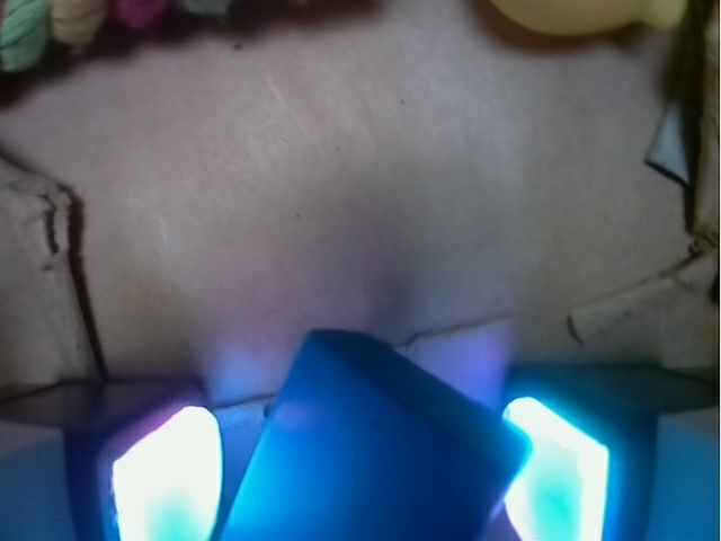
### Is distance camera to the brown paper floor at column 338, row 202 smaller than 3.9 centimeters?
No.

